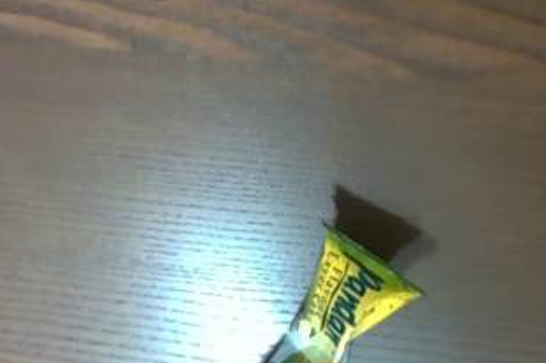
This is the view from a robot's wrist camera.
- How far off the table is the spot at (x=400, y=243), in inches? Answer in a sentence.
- It's 0.0 inches up.
